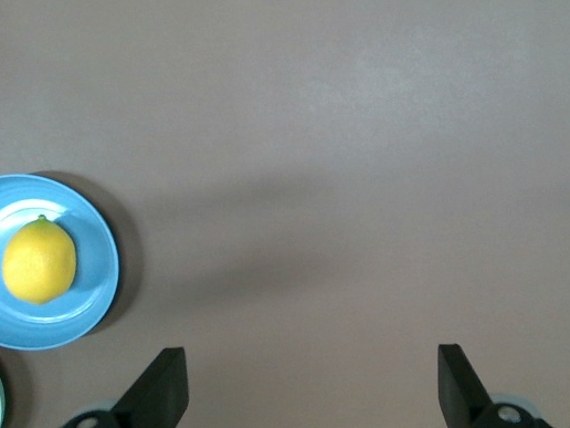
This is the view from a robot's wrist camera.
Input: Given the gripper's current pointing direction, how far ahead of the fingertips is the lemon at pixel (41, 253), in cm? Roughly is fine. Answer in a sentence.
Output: The lemon at pixel (41, 253) lies ahead of the gripper tips, along the gripper axis, by 27 centimeters.
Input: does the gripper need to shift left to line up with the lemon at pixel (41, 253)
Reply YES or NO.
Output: YES
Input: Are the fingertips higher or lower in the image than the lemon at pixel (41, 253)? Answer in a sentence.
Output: The fingertips are lower in the image.
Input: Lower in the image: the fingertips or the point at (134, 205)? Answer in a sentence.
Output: In the image, the fingertips appear lower than the point at (134, 205).
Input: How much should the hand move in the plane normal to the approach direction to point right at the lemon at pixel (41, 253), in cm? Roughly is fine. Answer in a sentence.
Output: The in-plane displacement from the gripper axis to the lemon at pixel (41, 253) amounts to 29 centimeters to the left and 3 centimeters down.
